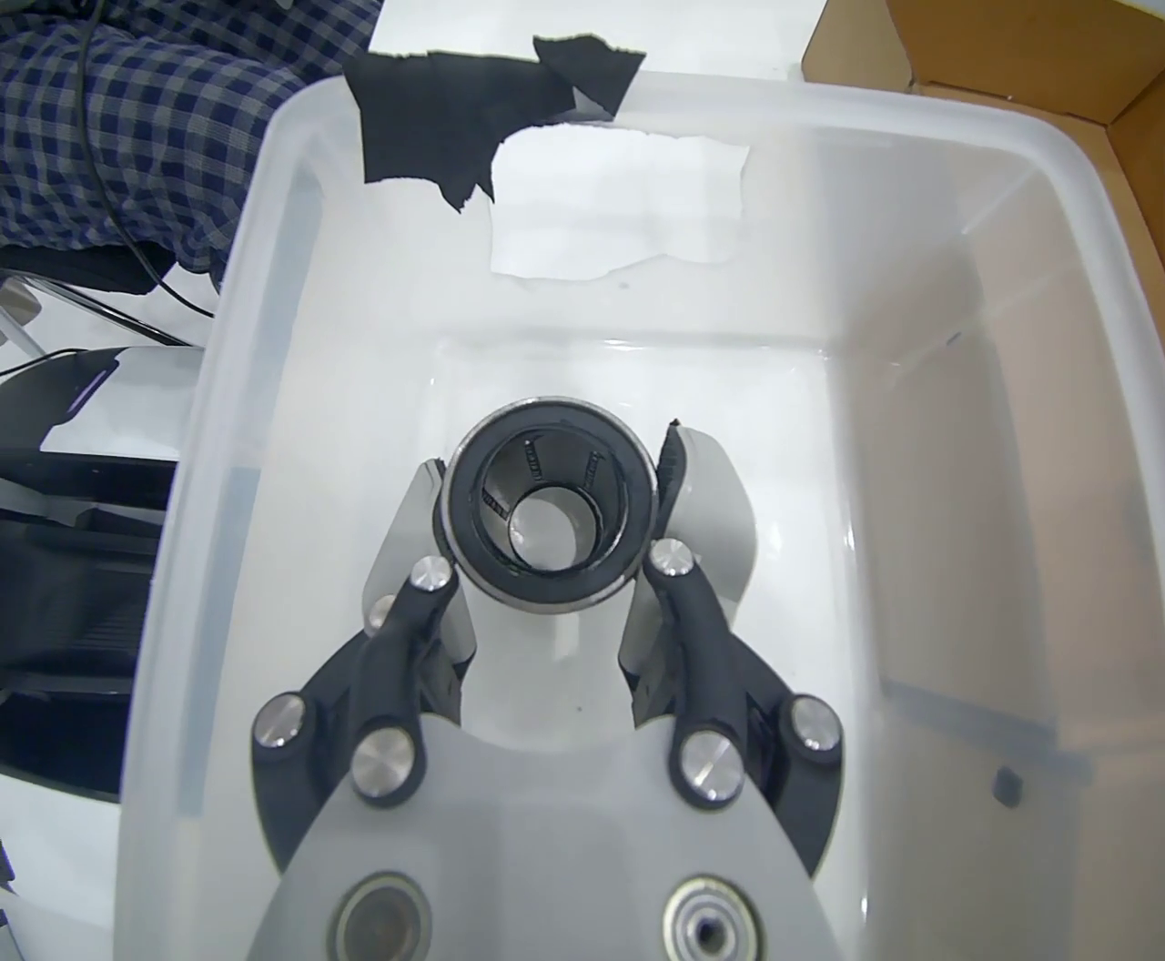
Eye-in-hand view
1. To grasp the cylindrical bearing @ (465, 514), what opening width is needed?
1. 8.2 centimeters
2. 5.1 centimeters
2
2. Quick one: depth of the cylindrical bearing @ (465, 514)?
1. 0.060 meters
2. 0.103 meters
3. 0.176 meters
2
